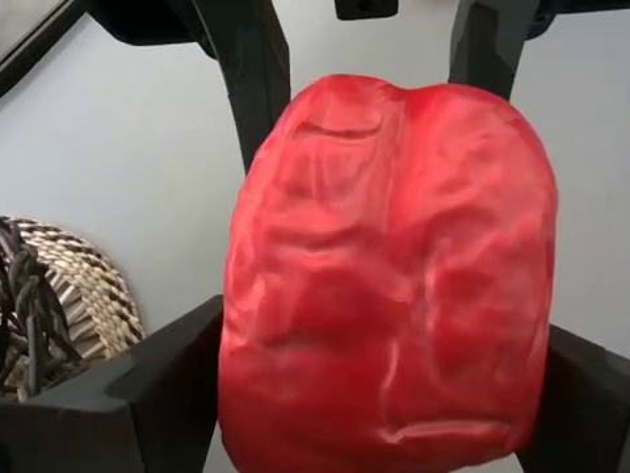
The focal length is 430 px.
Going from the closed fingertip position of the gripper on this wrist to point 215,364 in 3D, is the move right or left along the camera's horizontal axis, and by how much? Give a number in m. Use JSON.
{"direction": "left", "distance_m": 0.031}

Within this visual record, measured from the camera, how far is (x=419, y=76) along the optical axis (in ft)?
1.131

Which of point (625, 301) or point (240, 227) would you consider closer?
point (240, 227)

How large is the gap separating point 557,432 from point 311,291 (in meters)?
0.051

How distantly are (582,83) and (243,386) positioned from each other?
0.350 m

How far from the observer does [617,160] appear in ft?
0.911

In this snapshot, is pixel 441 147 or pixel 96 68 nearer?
pixel 441 147

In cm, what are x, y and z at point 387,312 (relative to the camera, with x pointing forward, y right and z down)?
(6.7, 1.1, 1.2)

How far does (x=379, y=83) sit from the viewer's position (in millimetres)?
80

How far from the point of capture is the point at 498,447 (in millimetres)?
67

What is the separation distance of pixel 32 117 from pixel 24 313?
0.316 metres

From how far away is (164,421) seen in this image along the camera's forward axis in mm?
69

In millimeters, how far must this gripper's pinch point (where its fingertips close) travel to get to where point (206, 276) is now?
195

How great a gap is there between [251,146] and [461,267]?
0.066 meters

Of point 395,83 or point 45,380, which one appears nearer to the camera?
point 45,380

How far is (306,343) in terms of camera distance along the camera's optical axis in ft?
0.221

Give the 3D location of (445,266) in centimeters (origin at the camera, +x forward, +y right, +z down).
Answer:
(6.7, 2.1, 0.5)

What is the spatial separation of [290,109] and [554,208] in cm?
5.0

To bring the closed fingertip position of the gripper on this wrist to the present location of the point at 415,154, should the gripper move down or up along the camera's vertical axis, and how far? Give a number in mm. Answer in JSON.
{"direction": "up", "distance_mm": 34}

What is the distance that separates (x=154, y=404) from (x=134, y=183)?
30.7 centimetres

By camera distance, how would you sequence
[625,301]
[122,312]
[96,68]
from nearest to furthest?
[625,301], [122,312], [96,68]

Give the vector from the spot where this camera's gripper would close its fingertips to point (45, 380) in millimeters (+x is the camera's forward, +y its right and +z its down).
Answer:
(58, -118, 37)

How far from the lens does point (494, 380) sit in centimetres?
6.6

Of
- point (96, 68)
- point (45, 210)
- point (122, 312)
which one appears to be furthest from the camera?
point (96, 68)

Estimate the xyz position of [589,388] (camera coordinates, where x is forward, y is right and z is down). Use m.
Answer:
(0.066, 0.043, 0.024)

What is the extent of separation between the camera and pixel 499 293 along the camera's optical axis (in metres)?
0.066

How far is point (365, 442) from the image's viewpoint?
67 millimetres
